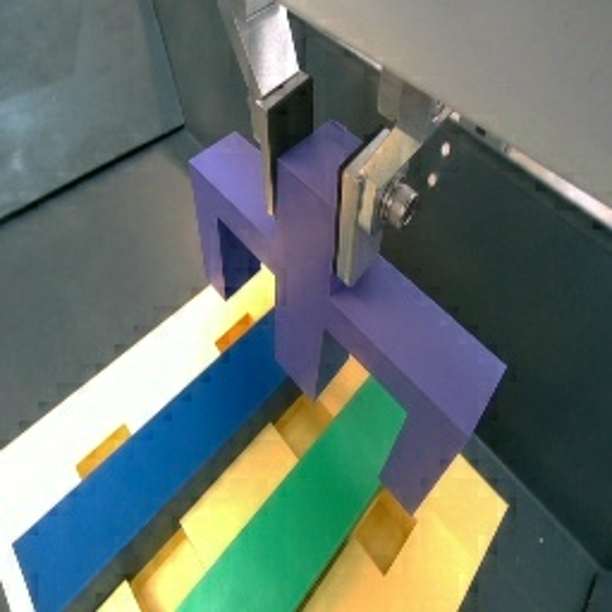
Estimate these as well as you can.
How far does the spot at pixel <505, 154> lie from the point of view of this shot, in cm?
Around 24.3 centimeters.
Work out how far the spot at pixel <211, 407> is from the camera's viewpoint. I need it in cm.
Around 21.6 centimeters.
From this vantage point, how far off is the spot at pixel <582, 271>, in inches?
Around 8.9 inches.
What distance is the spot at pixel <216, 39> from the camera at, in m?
Around 0.392 meters.
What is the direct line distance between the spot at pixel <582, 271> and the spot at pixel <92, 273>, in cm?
Around 39.9 centimeters.
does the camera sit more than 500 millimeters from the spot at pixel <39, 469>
No.
